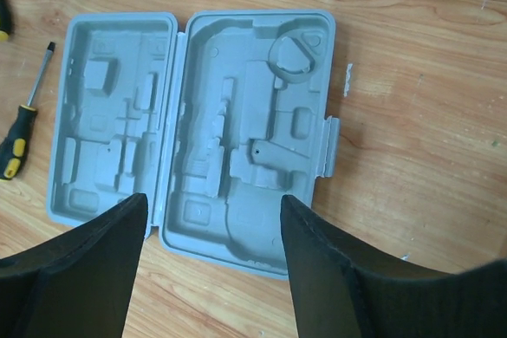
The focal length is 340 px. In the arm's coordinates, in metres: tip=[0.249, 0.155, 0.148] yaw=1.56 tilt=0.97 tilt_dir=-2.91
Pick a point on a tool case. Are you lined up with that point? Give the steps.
Tool case: at (201, 120)
Spot straight below the gripper: (270, 193)
Gap right in the image ≈ -0.061 m
Gap up in the image ≈ 0.061 m
Image right, in the arm's axes = (cos(yaw), sin(yaw)) = (cos(1.56), sin(1.56)) = (0.011, 1.000)
Image up, in the arm's axes = (-sin(yaw), cos(yaw)) = (-1.000, 0.011)
Move = gap right · image right + gap up · image up = -0.061 · (0.011, 1.000) + 0.061 · (-1.000, 0.011) = (-0.062, -0.060) m
Goal = tip + move = (0.249, 0.155) + (-0.062, -0.060) = (0.187, 0.095) m
Length of the move = √((-0.062)² + (-0.060)²) = 0.086 m
Lined up (within 0.02 m)? 0.086 ≥ 0.02, so no
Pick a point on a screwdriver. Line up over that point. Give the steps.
Screwdriver: at (10, 157)
Spot straight below the gripper: (270, 193)
Gap right in the image ≈ -0.276 m
Gap up in the image ≈ 0.032 m
Image right, in the arm's axes = (cos(yaw), sin(yaw)) = (cos(1.56), sin(1.56)) = (0.011, 1.000)
Image up, in the arm's axes = (-sin(yaw), cos(yaw)) = (-1.000, 0.011)
Move = gap right · image right + gap up · image up = -0.276 · (0.011, 1.000) + 0.032 · (-1.000, 0.011) = (-0.035, -0.276) m
Goal = tip + move = (0.249, 0.155) + (-0.035, -0.276) = (0.214, -0.121) m
Length of the move = √((-0.035)² + (-0.276)²) = 0.278 m
Lined up before the move (within 0.02 m)? 0.278 ≥ 0.02, so no
